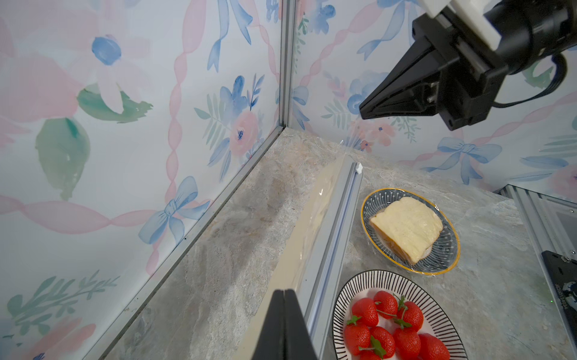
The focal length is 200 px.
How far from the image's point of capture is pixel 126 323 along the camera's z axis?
0.344 meters

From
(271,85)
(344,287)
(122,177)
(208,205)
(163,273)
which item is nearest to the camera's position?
(122,177)

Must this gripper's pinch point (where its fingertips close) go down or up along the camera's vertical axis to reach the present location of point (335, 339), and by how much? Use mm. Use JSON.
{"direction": "down", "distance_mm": 175}

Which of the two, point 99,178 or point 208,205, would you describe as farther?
point 208,205

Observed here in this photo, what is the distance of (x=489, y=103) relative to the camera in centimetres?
18.3

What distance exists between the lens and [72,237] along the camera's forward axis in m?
0.260

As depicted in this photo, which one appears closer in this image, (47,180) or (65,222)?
(47,180)

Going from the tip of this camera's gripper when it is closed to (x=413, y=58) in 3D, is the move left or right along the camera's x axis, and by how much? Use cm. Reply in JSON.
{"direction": "right", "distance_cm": 12.9}

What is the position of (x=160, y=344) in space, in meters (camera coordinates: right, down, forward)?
(-0.198, 0.243, 0.324)

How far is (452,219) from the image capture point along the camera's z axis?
0.515 m

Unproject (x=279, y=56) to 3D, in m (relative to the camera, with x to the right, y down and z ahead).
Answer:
(-0.014, -0.366, 0.623)

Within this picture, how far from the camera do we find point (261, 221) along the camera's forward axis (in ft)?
1.573

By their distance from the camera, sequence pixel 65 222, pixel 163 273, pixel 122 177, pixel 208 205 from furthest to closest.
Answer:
pixel 208 205
pixel 163 273
pixel 122 177
pixel 65 222

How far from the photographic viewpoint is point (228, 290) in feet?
1.250

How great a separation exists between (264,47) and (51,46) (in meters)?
0.438

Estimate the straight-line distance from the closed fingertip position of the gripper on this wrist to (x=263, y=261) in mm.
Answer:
344

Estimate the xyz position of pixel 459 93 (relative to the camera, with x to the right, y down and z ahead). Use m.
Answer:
(0.165, -0.079, 0.189)

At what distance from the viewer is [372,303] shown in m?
0.339

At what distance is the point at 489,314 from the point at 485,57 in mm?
448

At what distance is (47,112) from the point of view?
207 mm

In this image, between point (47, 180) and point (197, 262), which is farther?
point (197, 262)

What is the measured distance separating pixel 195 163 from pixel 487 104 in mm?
448

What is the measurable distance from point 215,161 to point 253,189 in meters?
0.117

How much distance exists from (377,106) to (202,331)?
41.2cm

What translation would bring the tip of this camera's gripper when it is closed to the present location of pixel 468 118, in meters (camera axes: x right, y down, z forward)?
(0.185, -0.111, 0.107)

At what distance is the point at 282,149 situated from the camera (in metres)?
0.659

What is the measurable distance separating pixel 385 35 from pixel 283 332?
0.657 meters
